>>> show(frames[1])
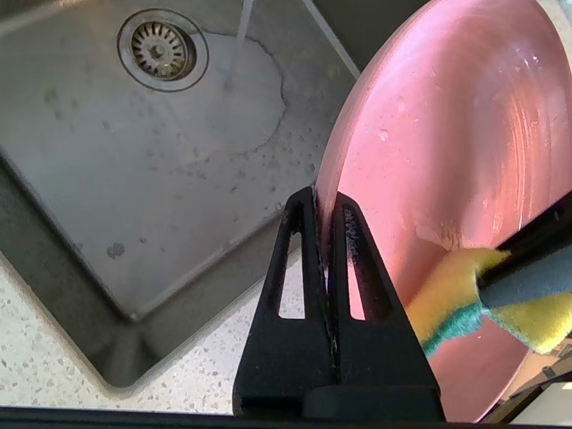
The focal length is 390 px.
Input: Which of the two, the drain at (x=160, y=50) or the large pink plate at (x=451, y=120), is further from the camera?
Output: The drain, by depth.
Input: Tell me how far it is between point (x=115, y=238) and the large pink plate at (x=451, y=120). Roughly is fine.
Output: ~400 mm
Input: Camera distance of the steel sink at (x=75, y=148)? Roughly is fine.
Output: 462 mm or so.
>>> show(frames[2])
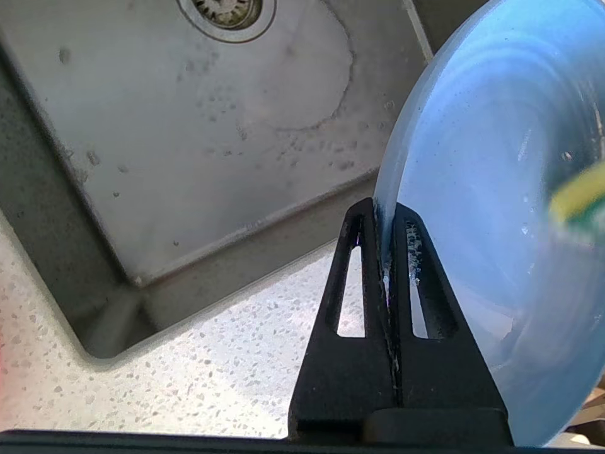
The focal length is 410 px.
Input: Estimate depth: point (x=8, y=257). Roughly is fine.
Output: Roughly 241 mm.
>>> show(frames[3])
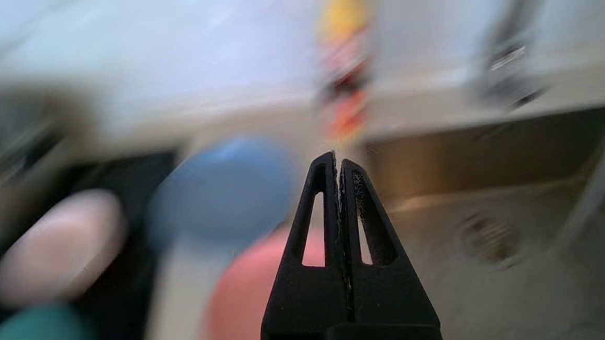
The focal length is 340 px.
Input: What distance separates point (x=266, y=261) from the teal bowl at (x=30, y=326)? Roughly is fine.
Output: Around 283 mm.
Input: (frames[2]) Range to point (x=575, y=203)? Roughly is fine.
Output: It's 198 mm away.
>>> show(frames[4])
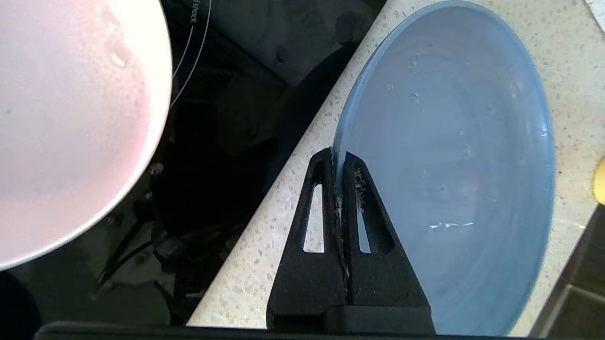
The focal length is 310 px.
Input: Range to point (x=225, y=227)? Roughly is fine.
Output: Point (x=225, y=227) sits about 167 mm away.
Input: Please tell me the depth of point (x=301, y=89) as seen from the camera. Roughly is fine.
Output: Approximately 171 mm.
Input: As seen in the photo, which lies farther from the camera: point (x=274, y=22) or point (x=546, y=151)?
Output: Point (x=546, y=151) sits farther back.
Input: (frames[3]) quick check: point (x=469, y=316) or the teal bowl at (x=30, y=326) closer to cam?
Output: The teal bowl at (x=30, y=326), I think.
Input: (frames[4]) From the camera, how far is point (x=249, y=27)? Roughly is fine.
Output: 158 mm from the camera.
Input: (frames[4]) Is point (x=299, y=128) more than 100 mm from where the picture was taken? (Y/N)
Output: Y
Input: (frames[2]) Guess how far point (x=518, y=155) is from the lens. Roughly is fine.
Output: About 189 mm from the camera.
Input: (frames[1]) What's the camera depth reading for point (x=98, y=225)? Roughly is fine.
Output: 459 mm, roughly.
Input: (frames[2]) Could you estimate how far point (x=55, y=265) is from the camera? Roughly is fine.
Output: About 296 mm.
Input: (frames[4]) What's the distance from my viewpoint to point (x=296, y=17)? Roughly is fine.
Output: 164 mm from the camera.
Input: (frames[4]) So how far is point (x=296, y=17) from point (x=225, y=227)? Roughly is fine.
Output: 119 mm or so.
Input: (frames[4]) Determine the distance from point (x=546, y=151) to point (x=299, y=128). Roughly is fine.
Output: About 176 mm.
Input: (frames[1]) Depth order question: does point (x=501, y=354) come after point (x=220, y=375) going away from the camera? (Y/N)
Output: N
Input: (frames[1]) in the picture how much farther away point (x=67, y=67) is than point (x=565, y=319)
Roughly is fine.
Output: 315 mm more distance.
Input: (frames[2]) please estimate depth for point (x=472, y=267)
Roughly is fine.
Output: Roughly 191 mm from the viewpoint.
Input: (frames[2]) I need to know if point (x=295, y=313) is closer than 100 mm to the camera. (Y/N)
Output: N
